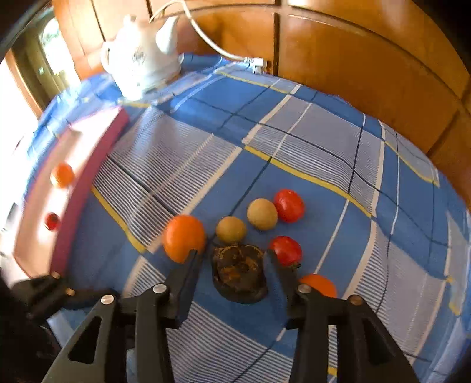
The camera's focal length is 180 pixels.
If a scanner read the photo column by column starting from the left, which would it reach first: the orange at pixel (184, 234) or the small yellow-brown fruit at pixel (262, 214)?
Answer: The orange
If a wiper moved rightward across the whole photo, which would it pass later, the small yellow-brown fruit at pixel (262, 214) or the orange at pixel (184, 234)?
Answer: The small yellow-brown fruit
